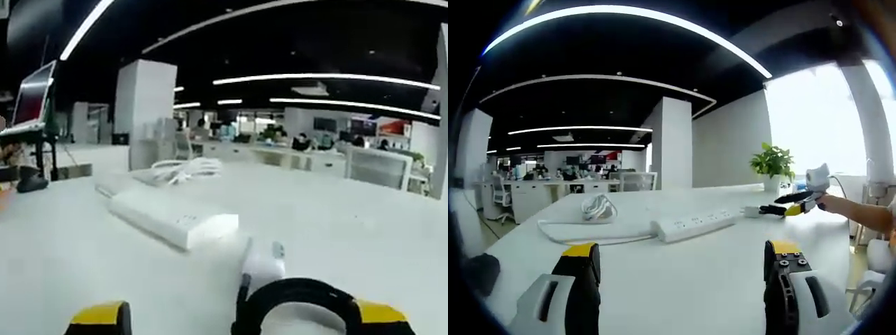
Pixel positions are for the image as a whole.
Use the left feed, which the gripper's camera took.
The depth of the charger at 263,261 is 17 centimeters.
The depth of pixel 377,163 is 130 centimeters.
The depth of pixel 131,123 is 481 centimeters.
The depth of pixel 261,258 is 17 centimeters.
